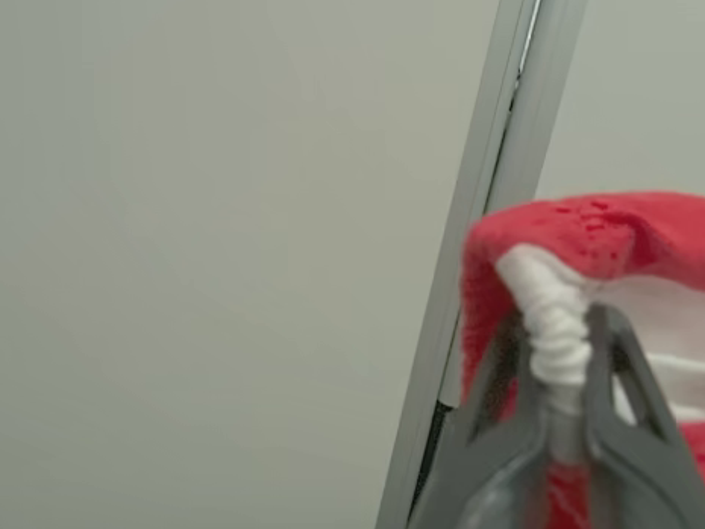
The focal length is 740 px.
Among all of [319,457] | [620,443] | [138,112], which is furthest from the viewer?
[319,457]

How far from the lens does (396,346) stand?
0.660 m

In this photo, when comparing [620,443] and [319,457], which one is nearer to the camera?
[620,443]

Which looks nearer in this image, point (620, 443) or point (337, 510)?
point (620, 443)

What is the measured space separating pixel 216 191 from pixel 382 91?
0.143 metres

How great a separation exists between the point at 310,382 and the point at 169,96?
247mm

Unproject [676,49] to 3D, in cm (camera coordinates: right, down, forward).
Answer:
(27.6, -19.1, 60.8)

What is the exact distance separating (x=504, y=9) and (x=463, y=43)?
0.042m

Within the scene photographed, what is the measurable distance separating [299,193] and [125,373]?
0.617ft

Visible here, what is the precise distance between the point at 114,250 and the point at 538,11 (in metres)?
0.365

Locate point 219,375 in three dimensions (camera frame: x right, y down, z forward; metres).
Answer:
(-0.100, 0.088, 0.643)

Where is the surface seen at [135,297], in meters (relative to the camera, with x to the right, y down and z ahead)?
(-0.152, 0.025, 0.614)

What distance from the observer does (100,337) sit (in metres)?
0.618

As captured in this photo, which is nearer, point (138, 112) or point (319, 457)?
point (138, 112)

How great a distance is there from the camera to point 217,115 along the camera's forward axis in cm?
58.2

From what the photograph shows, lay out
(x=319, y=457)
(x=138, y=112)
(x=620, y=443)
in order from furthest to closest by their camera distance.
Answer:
(x=319, y=457), (x=138, y=112), (x=620, y=443)

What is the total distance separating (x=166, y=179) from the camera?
59.1 cm

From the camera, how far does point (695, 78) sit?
24.26 inches

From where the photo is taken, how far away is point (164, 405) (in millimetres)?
643

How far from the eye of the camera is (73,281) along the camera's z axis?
1.979 feet

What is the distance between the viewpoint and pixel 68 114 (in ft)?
1.869

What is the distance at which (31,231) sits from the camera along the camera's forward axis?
589 millimetres

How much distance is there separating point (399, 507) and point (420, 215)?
27.9 centimetres
